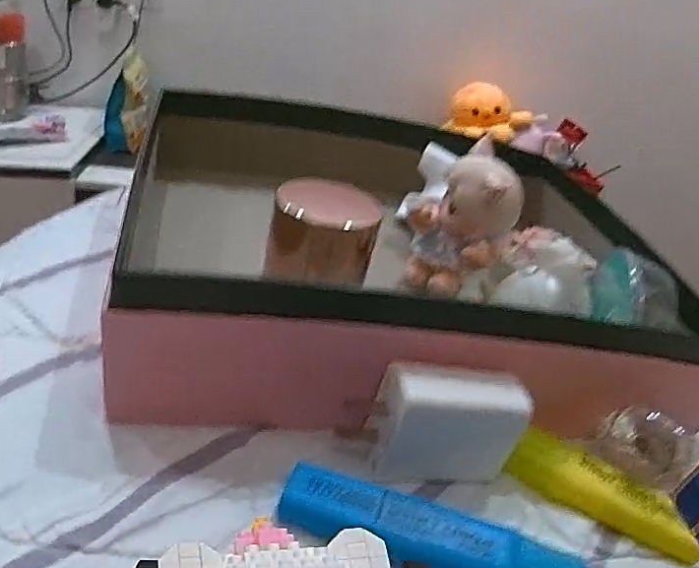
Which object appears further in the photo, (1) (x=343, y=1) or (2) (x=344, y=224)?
(1) (x=343, y=1)

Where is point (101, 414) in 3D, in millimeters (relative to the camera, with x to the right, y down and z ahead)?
(-84, 42, 190)

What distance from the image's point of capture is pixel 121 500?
162 millimetres

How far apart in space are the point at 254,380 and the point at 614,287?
0.636 ft

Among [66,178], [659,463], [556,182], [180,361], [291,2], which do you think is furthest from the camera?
[291,2]

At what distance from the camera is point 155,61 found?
1.324 m

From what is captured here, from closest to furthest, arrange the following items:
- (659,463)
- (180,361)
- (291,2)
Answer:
(180,361), (659,463), (291,2)

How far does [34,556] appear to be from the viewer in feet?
0.449

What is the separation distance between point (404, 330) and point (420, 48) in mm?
1310

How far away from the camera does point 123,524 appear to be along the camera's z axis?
0.155 m

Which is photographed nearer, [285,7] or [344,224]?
[344,224]

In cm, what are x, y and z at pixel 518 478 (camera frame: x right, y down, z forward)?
(6.5, 7.1, 21.5)

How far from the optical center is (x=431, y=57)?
137.5 centimetres

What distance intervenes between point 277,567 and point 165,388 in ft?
0.364

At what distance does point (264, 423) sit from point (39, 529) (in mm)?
86

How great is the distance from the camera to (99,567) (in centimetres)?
14.0

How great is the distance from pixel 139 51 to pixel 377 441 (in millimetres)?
1357

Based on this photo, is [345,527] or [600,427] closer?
[345,527]

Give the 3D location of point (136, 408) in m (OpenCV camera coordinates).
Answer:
(-0.071, 0.040, 0.190)

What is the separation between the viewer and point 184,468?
18.1cm

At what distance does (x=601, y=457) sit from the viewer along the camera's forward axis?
23.1cm

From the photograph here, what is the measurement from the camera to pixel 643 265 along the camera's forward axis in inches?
11.58

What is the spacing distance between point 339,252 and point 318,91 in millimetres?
1243
